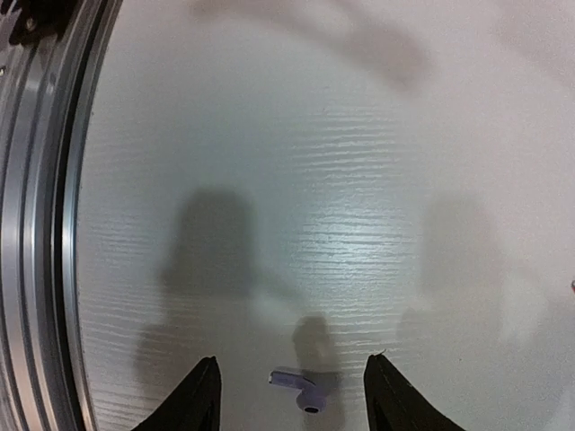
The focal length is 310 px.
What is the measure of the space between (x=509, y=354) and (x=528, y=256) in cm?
6.4

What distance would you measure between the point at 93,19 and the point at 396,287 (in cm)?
28.2

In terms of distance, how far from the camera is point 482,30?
167 mm

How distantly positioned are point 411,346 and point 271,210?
0.11 m

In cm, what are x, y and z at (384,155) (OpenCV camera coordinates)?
(5.2, -3.2, 15.8)

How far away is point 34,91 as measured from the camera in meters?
0.16

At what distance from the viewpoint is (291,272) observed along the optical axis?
0.15 meters

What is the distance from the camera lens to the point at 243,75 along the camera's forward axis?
0.536ft

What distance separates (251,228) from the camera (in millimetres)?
155

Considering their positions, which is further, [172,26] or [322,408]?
[172,26]

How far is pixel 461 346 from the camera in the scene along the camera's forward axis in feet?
0.48

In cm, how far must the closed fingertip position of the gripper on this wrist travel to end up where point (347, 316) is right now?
6.4

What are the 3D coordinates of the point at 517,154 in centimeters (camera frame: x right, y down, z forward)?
(14.8, -3.9, 15.8)

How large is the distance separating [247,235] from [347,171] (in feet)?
0.20

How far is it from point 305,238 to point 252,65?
0.340 ft

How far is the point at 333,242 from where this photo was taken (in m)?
0.15

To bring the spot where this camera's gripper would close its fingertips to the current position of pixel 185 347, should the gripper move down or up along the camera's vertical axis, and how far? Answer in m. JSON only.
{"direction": "down", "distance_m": 0.020}

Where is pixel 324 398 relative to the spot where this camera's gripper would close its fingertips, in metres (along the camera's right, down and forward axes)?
(0.018, 0.047, 0.053)

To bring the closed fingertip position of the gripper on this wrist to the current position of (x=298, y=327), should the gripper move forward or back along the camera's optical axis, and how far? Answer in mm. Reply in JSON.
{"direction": "forward", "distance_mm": 57}

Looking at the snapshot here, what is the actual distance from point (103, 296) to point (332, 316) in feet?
0.43

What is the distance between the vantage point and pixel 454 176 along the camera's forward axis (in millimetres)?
157

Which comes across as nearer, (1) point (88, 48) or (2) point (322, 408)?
(2) point (322, 408)

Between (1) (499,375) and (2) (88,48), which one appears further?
(2) (88,48)

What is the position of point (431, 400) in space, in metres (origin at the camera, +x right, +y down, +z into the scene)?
(0.084, 0.110, 0.145)

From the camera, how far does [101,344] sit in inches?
5.88
